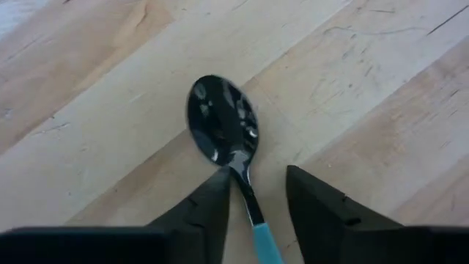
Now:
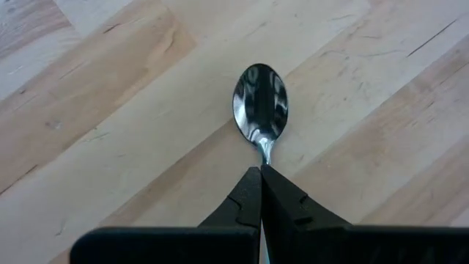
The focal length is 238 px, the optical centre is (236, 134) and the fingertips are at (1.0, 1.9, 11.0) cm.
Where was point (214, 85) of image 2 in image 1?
[193, 68]
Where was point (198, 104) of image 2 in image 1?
[174, 91]
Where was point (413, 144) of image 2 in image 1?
[433, 141]
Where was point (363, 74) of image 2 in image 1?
[373, 56]
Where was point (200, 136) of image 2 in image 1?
[175, 129]
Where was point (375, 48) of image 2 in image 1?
[388, 24]
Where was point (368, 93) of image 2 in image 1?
[379, 79]
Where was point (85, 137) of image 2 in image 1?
[40, 127]
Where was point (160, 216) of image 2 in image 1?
[125, 220]
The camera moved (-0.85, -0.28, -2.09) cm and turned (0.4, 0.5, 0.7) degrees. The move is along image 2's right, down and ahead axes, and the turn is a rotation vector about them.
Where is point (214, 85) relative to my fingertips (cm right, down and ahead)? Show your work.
Same point in image 1: (193, 68)
Lens distortion: small
Without the rotation = (193, 68) rotated by (-0.4, -0.5, -0.7) degrees = (190, 70)
Disparity in x = 190 - 214 = -24 px
Pixels from centre = 190 - 236 = -46 px
Depth = (focal length × move right - pixels from centre × move ahead) / disparity = (238 × (-0.85) - (-46) × (-2.09)) / (-24) = (-202.3 - 96.14) / (-24) = -298.44 / (-24) = 12.4 cm
Right of the camera = (x - centre x) × depth / focal length = (214 - 236) × 12.4 / 238 = -1.1 cm
Down from the camera = (y - centre y) × depth / focal length = (85 - 134) × 12.4 / 238 = -2.6 cm
Offset = (right, down, depth) - fingertips = (-1.1, -2.6, 12.4) - (1.0, 1.9, 11.0) = (-2.1, -4.5, 1.4) cm
Between the fingers? no
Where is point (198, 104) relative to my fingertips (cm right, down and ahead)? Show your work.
Same point in image 1: (174, 91)
Lens distortion: small
Without the rotation = (174, 91) rotated by (-0.4, -0.5, -0.7) degrees = (171, 93)
Disparity in x = 171 - 198 = -27 px
Pixels from centre = 171 - 236 = -65 px
Depth = (focal length × move right - pixels from centre × move ahead) / disparity = (238 × (-0.85) - (-65) × (-2.09)) / (-27) = (-202.3 - 135.85) / (-27) = -338.15 / (-27) = 12.5 cm
Right of the camera = (x - centre x) × depth / focal length = (198 - 236) × 12.5 / 238 = -2.0 cm
Down from the camera = (y - centre y) × depth / focal length = (104 - 134) × 12.5 / 238 = -1.6 cm
Offset = (right, down, depth) - fingertips = (-2.0, -1.6, 12.5) - (1.0, 1.9, 11.0) = (-3.0, -3.5, 1.5) cm
Between the fingers? no
